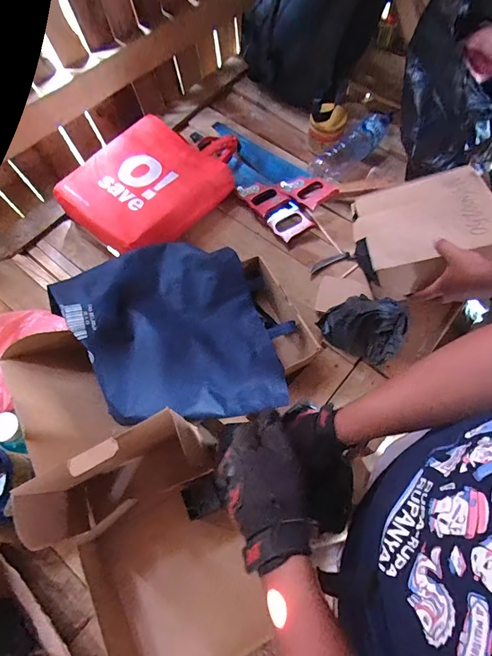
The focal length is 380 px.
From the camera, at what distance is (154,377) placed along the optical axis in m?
0.676

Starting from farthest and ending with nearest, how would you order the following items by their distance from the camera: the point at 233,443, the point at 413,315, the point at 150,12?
the point at 150,12 > the point at 413,315 > the point at 233,443

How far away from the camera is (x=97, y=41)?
1008 mm

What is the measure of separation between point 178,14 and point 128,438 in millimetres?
1256

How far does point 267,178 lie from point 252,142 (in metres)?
0.160

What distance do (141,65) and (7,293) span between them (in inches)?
30.69

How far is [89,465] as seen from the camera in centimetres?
54.4

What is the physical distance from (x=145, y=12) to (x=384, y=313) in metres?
1.056

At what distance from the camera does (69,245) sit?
3.349 feet

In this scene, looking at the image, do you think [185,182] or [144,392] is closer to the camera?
[144,392]

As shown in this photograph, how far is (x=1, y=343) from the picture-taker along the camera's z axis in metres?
0.853

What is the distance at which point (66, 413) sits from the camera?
0.691 metres

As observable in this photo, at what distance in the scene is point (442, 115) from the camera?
0.799m

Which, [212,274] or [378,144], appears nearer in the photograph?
[212,274]

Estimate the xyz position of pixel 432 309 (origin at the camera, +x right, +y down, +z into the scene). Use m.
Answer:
(0.397, -0.040, 0.817)

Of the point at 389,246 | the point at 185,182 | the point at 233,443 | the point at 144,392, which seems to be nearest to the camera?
the point at 233,443

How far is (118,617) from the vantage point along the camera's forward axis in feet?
2.033

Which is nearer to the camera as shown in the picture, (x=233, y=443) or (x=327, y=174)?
(x=233, y=443)

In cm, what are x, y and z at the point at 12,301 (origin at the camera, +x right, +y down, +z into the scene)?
(-58.6, -6.7, 96.2)

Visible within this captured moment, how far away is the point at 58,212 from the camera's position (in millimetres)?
1020

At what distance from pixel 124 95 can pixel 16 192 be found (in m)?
0.434

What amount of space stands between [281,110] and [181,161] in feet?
1.405

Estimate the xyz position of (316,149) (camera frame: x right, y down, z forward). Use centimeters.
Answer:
(20.4, -51.6, 111.1)
